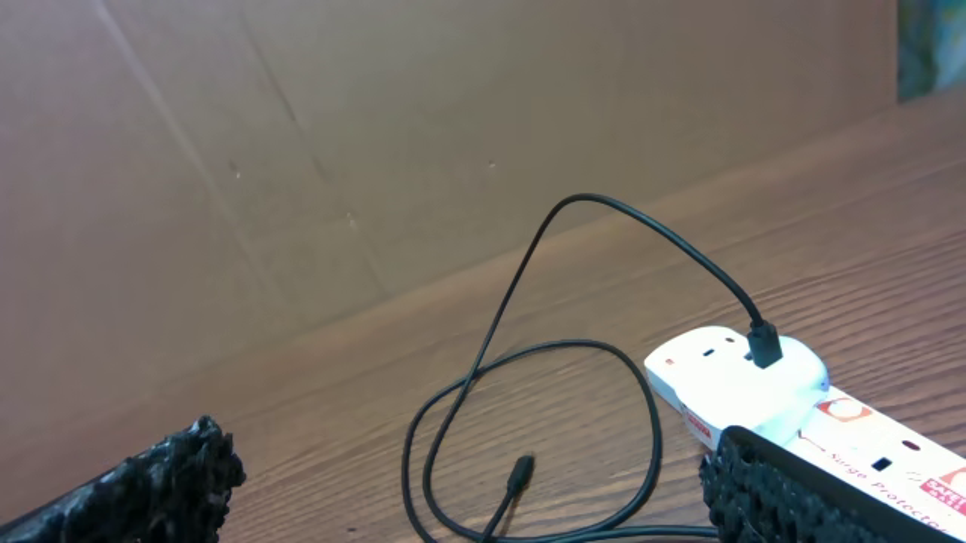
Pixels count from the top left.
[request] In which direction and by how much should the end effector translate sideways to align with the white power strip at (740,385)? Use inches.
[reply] 5 inches to the right.
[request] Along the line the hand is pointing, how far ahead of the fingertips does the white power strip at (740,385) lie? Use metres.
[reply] That'd be 0.13 metres.
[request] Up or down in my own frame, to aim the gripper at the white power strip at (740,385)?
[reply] You'd move down.
